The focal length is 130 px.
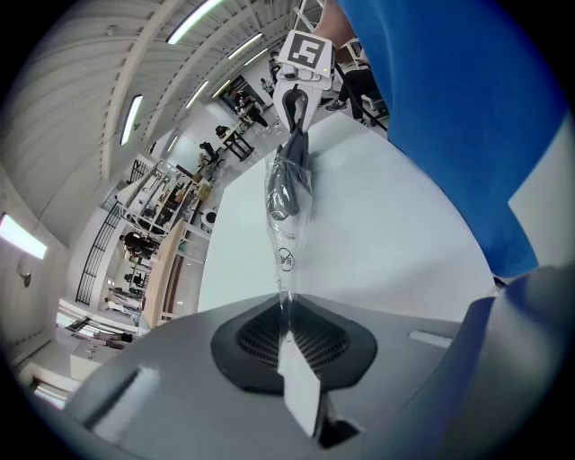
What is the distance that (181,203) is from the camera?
324.3 centimetres

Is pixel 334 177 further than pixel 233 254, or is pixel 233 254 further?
pixel 233 254

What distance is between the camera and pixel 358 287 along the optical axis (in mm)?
158

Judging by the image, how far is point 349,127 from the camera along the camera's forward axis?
1.057ft

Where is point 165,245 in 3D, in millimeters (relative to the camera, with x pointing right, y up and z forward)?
(-1281, -193, 1145)

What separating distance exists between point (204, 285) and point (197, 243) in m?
2.919

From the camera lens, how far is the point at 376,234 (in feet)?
0.575

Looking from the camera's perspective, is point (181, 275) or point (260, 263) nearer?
point (260, 263)

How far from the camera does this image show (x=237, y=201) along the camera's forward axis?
48.2 centimetres

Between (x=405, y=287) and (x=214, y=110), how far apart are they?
7712mm

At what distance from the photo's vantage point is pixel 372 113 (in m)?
1.227

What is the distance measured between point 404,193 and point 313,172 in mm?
209

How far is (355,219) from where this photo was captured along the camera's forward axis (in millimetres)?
204

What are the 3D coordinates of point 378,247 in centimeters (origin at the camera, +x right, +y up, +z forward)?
(12.8, -2.8, 16.6)

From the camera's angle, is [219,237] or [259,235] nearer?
[259,235]

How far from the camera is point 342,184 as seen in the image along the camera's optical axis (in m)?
0.250

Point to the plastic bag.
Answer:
(286, 261)

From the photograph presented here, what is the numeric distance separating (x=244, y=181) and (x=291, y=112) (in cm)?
35.1
